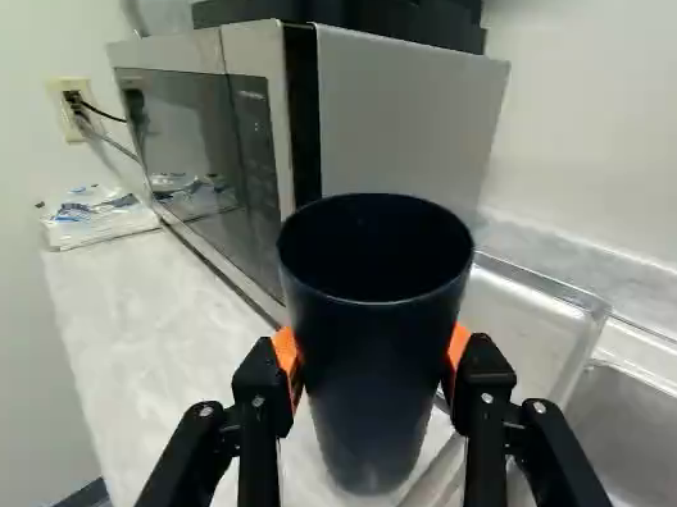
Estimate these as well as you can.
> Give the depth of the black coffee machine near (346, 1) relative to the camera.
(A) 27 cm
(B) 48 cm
(A)
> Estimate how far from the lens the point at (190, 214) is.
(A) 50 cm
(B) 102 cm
(A)
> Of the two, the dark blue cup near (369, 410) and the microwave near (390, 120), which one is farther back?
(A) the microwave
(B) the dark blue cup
(A)
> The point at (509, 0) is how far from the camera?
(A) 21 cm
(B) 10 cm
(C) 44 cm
(C)
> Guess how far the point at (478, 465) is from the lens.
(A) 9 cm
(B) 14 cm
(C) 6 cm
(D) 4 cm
(A)
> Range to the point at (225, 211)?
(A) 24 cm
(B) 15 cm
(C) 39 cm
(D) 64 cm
(C)
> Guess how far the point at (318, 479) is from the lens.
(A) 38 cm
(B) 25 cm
(B)
